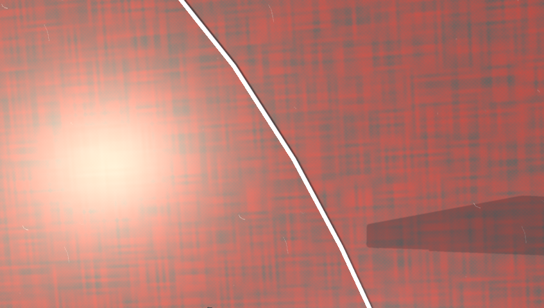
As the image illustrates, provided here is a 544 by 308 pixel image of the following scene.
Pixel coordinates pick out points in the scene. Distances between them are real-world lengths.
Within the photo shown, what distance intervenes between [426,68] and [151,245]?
0.224 m

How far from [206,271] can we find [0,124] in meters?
0.182

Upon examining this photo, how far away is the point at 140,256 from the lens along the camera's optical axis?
10.28 inches

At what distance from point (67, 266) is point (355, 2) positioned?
274mm

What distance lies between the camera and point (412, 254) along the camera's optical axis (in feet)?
0.816

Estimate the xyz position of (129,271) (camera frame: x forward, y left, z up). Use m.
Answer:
(0.262, 0.102, -0.084)

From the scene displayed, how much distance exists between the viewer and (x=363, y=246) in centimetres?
25.1

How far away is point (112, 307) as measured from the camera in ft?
0.867

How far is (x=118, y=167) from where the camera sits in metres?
0.259

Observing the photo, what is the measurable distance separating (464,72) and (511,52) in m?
0.032

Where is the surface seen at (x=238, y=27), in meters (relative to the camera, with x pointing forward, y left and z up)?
(0.249, 0.022, 0.086)

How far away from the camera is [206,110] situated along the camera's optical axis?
0.253 metres

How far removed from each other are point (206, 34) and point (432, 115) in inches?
6.33

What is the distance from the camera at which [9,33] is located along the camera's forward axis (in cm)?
25.9

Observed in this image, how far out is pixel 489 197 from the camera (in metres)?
0.244

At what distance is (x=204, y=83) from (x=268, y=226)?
108 mm

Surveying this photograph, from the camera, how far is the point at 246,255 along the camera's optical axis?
256 mm

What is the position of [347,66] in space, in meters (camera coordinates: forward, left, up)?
(0.245, -0.050, 0.059)
